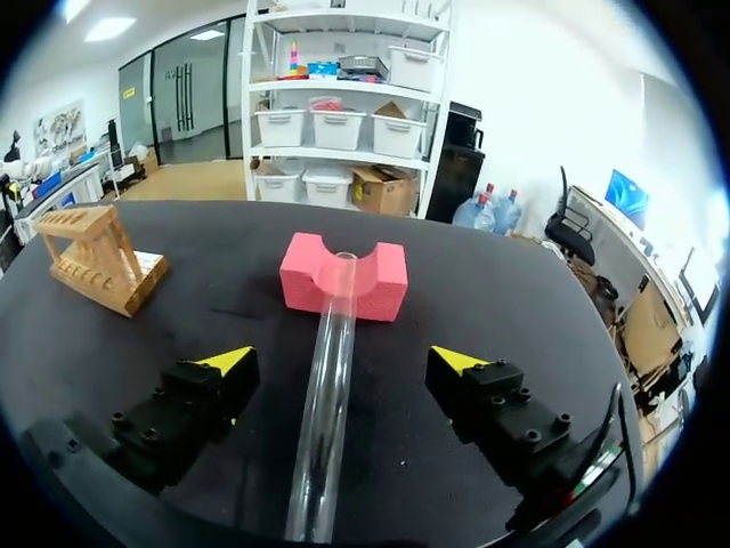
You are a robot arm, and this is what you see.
Q1. closer to camera: the surface at x=298, y=341 or the surface at x=445, y=184?
A1. the surface at x=298, y=341

Q2. What is the distance between the camera and the surface at x=269, y=305? Use cm.
A2. about 17.1 cm

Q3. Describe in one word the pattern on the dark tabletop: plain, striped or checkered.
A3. Plain

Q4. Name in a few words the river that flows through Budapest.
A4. The Danube

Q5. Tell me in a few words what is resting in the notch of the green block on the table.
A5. The block is pink; a clear tube

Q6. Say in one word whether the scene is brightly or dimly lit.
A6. Brightly

Q7. From the viewpoint of this shot, is the block at x=379, y=282 under 30 cm away?
A7. yes

Q8. Camera-to-surface at x=253, y=150 range? Use cm.
A8. about 125.8 cm

